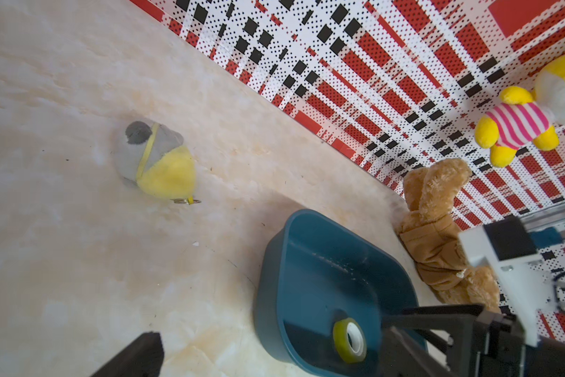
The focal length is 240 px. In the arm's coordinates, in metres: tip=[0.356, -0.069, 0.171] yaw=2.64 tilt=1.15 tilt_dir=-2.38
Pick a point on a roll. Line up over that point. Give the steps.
Roll: at (350, 340)
Where the gripper would land: (166, 362)
Offset right in the image ≈ 0.231 m
Offset up in the image ≈ 0.030 m
Image right, in the arm's axes = (cos(yaw), sin(yaw)) = (cos(2.64), sin(2.64)) = (-0.877, 0.481)
Image up, in the arm's axes = (-sin(yaw), cos(yaw)) = (-0.481, -0.877)
Move = offset right · image right + offset up · image up = 0.231 · (-0.877, 0.481) + 0.030 · (-0.481, -0.877) = (-0.217, 0.085) m
New position = tip + move = (0.356, -0.069) + (-0.217, 0.085) = (0.139, 0.016) m
Length of the move = √((-0.217)² + 0.085²) = 0.233 m
Lined up before moving (within 0.02 m)? 0.233 ≥ 0.02, so no
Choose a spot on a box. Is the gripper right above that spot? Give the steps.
Box: at (298, 257)
Where the gripper would land: (166, 362)
Offset right in the image ≈ 0.149 m
Offset up in the image ≈ 0.123 m
Image right, in the arm's axes = (cos(yaw), sin(yaw)) = (cos(2.64), sin(2.64)) = (-0.877, 0.481)
Image up, in the arm's axes = (-sin(yaw), cos(yaw)) = (-0.481, -0.877)
Move = offset right · image right + offset up · image up = 0.149 · (-0.877, 0.481) + 0.123 · (-0.481, -0.877) = (-0.190, -0.036) m
New position = tip + move = (0.356, -0.069) + (-0.190, -0.036) = (0.166, -0.105) m
Length of the move = √((-0.190)² + (-0.036)²) = 0.193 m
Lined up (within 0.02 m)? 0.193 ≥ 0.02, so no
